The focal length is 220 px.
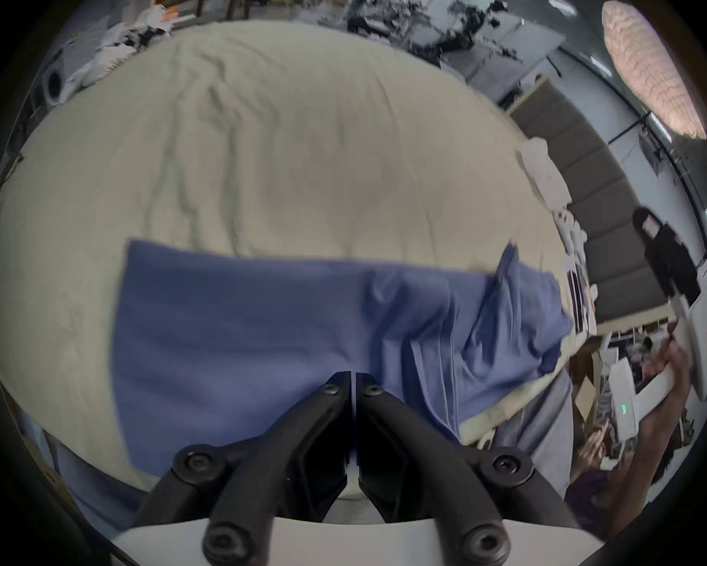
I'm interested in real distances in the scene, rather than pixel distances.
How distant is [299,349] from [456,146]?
1.232ft

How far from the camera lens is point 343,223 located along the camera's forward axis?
0.549 ft

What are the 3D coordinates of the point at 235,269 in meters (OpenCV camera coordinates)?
(-0.073, -0.008, 0.122)

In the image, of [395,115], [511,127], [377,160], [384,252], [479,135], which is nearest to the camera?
[384,252]

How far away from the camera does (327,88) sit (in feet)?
0.75

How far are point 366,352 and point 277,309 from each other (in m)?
0.06

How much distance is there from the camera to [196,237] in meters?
0.12

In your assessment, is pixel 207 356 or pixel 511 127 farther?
pixel 511 127

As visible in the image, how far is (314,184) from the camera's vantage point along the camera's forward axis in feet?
0.56

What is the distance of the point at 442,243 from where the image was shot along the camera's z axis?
7.94 inches

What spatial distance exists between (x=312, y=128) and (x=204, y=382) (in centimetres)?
24.3

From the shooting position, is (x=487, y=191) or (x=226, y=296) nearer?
(x=226, y=296)

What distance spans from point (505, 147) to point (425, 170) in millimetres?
456

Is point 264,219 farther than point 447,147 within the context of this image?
No

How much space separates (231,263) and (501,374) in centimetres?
23.7

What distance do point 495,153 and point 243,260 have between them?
0.54 metres

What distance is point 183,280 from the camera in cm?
10.9

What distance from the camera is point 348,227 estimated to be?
16.8 centimetres

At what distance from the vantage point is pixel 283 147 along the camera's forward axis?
0.558 feet

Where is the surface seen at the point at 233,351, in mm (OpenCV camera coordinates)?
(-72, 41, 114)

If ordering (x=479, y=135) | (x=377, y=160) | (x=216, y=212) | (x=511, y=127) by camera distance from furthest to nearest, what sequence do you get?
(x=511, y=127), (x=479, y=135), (x=377, y=160), (x=216, y=212)

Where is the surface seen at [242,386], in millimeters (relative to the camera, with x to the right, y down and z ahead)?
(-66, 61, 109)

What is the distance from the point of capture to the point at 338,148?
193 millimetres
